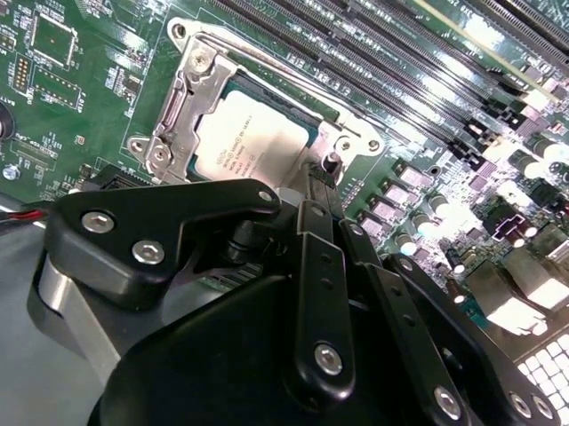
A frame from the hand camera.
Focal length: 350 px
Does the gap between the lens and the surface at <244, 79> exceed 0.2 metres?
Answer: No
